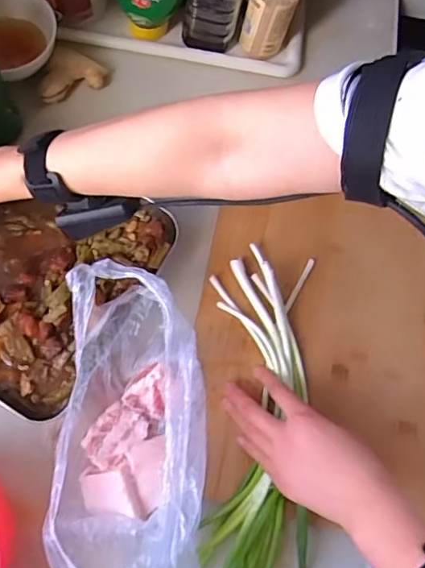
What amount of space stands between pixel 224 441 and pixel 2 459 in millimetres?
224

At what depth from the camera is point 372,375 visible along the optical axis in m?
0.602

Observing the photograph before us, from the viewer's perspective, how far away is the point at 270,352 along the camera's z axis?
1.884 ft

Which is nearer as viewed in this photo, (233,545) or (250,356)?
(233,545)

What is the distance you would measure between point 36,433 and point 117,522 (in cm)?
12.4

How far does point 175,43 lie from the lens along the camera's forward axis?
689 millimetres

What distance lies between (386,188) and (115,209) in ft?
0.744

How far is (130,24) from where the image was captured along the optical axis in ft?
2.172

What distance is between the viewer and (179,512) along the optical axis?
0.450 m

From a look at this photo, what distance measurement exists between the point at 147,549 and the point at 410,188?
36.1cm

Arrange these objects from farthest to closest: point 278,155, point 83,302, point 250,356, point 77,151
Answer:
1. point 250,356
2. point 83,302
3. point 77,151
4. point 278,155

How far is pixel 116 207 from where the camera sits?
1.391 ft

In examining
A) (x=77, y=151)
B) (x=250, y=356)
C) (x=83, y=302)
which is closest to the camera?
(x=77, y=151)

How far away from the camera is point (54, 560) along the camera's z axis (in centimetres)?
45.1

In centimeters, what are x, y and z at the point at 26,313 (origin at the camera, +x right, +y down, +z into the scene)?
(-19.5, 2.9, 54.6)

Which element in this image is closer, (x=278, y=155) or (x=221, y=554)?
(x=278, y=155)

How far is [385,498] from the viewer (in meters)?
0.440

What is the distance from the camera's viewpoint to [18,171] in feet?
1.309

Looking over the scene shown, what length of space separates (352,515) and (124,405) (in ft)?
0.703

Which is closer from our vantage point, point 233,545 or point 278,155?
point 278,155

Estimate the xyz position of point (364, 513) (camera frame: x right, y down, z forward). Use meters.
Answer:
(0.112, 0.169, 0.441)

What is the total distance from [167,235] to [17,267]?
0.557 feet

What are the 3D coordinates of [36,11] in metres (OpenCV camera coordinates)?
(-0.224, -0.346, 0.615)
